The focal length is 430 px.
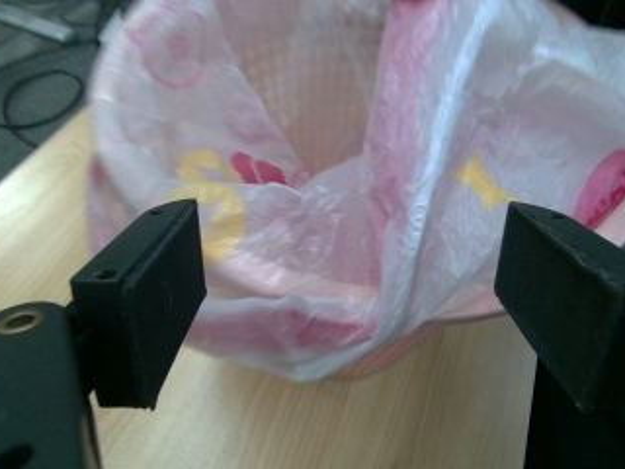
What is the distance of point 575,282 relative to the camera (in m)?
0.08

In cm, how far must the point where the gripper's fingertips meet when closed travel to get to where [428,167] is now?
8.9

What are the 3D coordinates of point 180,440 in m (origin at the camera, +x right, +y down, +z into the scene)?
(-0.108, 0.169, 0.349)

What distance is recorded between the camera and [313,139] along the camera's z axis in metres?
0.34

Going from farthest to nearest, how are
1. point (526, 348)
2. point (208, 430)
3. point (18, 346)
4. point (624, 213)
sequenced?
point (526, 348) → point (208, 430) → point (624, 213) → point (18, 346)

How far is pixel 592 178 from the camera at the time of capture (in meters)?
0.23

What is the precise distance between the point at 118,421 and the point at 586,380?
0.37 m

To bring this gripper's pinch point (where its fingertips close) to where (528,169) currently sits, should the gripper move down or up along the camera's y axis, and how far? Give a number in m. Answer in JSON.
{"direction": "up", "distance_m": 0.039}

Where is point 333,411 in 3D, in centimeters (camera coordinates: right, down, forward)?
(1.8, 15.2, 36.4)

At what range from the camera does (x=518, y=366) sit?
0.39 m

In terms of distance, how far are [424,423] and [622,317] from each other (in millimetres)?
328

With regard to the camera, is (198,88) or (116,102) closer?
(116,102)

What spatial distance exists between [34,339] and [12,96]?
1.77 m

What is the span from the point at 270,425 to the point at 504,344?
229 mm

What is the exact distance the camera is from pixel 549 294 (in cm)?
8.8

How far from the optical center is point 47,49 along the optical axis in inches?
63.53

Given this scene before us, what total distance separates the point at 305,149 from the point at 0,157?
4.470 ft

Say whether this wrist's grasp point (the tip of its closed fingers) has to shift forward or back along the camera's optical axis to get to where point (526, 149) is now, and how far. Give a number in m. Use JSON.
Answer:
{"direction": "forward", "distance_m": 0.124}

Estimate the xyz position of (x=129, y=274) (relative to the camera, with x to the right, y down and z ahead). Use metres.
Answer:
(-0.032, 0.007, 0.075)

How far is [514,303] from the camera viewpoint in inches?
3.99

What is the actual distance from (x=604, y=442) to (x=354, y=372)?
232mm

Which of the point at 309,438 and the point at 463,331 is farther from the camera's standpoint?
the point at 463,331

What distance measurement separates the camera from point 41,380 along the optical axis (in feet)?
0.19

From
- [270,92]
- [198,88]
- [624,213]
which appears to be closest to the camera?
[624,213]

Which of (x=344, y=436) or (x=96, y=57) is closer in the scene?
(x=344, y=436)

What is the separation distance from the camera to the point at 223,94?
0.952 feet

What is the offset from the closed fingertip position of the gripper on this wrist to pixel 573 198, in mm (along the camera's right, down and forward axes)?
(135, -23, 124)
